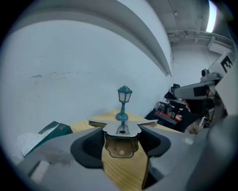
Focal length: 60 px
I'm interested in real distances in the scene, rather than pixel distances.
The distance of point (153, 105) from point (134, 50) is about 1102 mm.
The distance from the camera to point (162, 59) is 835 mm.
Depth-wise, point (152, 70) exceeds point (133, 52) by 308 mm.
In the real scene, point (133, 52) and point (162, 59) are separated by 824 mm, point to point.
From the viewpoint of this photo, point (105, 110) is 407 mm away.
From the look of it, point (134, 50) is 458 mm from the camera.
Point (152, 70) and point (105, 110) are 874 mm apart.
